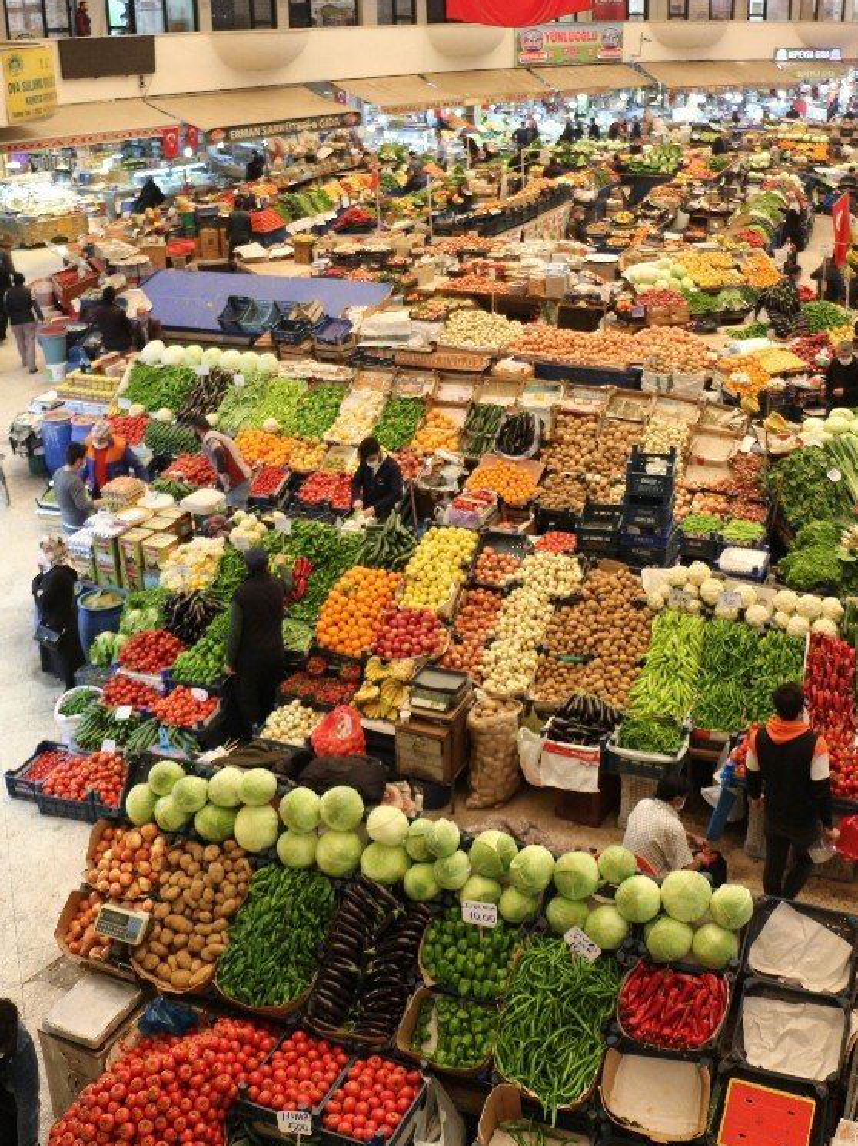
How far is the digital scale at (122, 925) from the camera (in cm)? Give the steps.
Edges: (96, 915), (146, 932)
True span ≈ 20.2 cm
Span in the image = √((146 − 96)² + (932 − 915)²) = 53 px
Focal length ≈ 1290 px
Distance = focal length × true span ÷ span in the image = 1290 × 20.2 ÷ 53 = 491.7 cm
